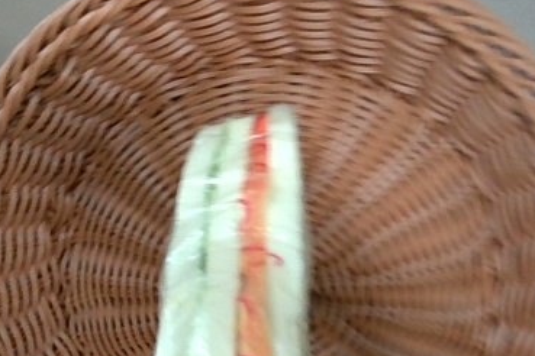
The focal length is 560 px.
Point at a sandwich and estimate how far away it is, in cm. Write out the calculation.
Position in the image: (237, 298)
Edge pixels: (160, 298), (308, 288)
Apparent size = √((308 − 160)² + (298 − 288)²) = 148 px
Real size ≈ 5.2 cm
Distance from the camera = focal length × real size ÷ apparent size = 560 × 5.2 ÷ 148 = 19.7 cm
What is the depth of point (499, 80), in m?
0.21
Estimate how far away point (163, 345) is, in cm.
18.4
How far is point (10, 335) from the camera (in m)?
0.27
